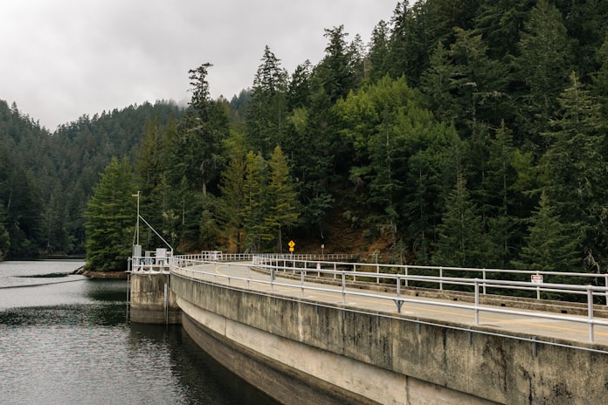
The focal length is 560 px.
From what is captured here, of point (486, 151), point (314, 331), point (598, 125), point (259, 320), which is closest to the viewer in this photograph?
point (314, 331)

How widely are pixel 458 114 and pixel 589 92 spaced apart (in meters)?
21.4

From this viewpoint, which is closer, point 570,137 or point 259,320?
point 259,320

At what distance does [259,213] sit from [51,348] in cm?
4367

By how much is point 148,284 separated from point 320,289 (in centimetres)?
3043

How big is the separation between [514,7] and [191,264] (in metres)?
58.0

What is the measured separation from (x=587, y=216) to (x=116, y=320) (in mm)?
37561

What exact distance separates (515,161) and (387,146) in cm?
1724

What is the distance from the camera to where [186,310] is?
127 ft

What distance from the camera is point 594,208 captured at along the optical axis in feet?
134

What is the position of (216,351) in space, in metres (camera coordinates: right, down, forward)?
(-4.94, 8.34, 30.98)

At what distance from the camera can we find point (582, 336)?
38.8 ft

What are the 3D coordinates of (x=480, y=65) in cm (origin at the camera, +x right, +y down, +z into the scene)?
(2266, -1772, 7279)

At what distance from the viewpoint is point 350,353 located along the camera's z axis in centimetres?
1664

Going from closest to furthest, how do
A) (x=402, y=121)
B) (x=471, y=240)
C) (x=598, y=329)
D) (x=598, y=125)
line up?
1. (x=598, y=329)
2. (x=598, y=125)
3. (x=471, y=240)
4. (x=402, y=121)

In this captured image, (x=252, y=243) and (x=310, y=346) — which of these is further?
(x=252, y=243)

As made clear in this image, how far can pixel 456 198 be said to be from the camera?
53550mm

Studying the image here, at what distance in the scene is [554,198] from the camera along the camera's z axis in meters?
44.0

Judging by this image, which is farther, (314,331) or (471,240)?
(471,240)

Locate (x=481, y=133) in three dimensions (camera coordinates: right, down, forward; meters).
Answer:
(19.17, -7.45, 61.42)

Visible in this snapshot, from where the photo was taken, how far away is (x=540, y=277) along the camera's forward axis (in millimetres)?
16515

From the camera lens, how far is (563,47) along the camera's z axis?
2540 inches

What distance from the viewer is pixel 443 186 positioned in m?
60.9
